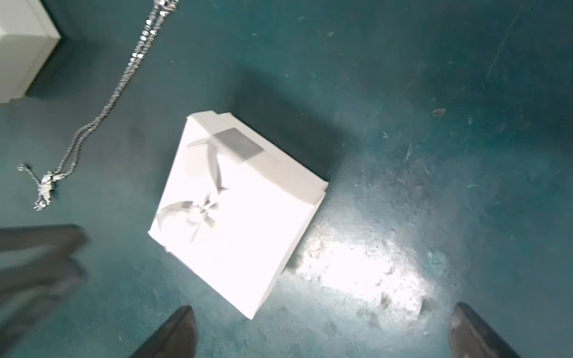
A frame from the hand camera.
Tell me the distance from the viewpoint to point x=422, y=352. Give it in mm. about 172 mm
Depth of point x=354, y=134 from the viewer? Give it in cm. about 15.8 cm
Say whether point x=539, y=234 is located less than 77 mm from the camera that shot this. no
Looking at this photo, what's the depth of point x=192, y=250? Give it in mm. about 174 mm
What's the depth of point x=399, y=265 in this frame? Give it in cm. about 16.6 cm
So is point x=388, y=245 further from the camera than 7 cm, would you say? yes
